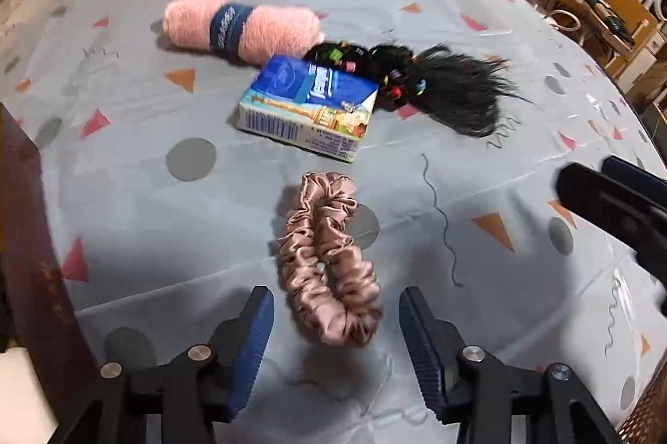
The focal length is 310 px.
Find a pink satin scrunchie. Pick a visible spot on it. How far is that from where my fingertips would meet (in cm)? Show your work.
Where the fingertips would meet: at (335, 291), depth ≈ 13.1 cm
Pink satin scrunchie: at (328, 257), depth ≈ 14.0 cm
Forward = object depth - fingertip depth = 14.0 - 13.1 = 0.9 cm
Right of the fingertips ≈ -0.3 cm
Down from the fingertips ≈ -1.4 cm
Straight-line distance = sqrt(forward^2 + right^2 + down^2) = sqrt(0.9^2 + (-0.3)^2 + (-1.4)^2) = 1.7 cm
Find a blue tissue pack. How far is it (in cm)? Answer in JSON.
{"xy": [310, 107], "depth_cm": 16.6}
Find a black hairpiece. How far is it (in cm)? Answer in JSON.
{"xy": [444, 90], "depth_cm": 20.6}
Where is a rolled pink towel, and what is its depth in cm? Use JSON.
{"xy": [242, 27], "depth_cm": 18.2}
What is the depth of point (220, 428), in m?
0.108
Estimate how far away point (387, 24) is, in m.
0.268
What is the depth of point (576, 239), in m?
0.195
